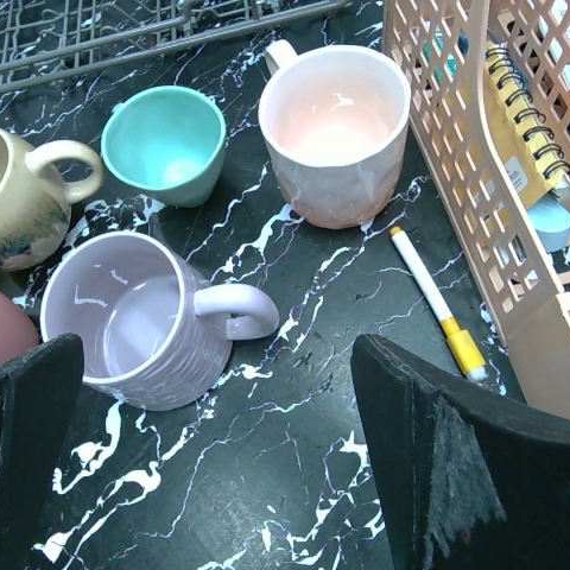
Right now, the tan cup @ (x=17, y=225) is 23.8 centimetres from the gripper tips.
Right now, the teal cup @ (x=164, y=137) is 26.6 centimetres from the gripper tips.
